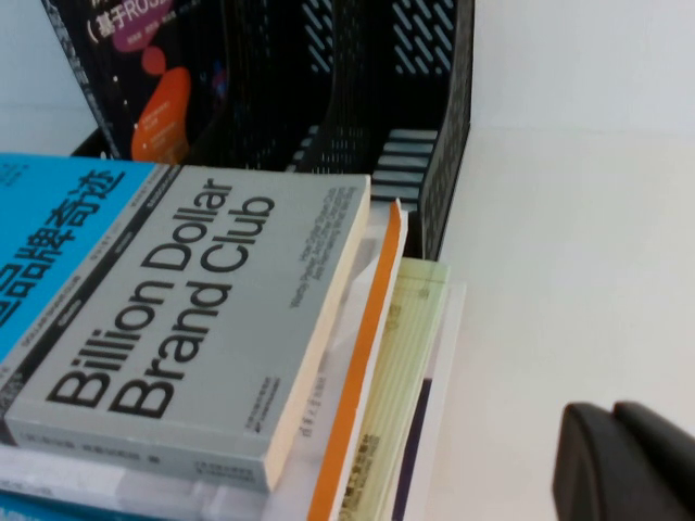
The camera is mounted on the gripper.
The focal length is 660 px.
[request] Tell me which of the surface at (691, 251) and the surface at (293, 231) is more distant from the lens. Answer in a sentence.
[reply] Of the surface at (691, 251) and the surface at (293, 231), the one sitting further away is the surface at (691, 251).
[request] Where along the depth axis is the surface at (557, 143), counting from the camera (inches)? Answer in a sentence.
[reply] The z-distance from the camera to the surface at (557, 143) is 22.9 in.
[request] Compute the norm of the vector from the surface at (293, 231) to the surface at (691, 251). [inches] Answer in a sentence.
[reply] In the real scene, the surface at (293, 231) and the surface at (691, 251) are separated by 12.1 in, point to point.
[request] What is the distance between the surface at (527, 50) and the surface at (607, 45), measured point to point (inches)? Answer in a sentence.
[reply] The actual distance between the surface at (527, 50) and the surface at (607, 45) is close to 2.5 in.
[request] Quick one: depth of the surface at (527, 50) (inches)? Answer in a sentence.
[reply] Seen from the camera, the surface at (527, 50) lies at a depth of 22.1 in.
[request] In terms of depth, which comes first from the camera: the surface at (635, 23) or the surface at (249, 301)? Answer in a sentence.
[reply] The nearer to the camera, of the surface at (635, 23) and the surface at (249, 301), is the surface at (249, 301).
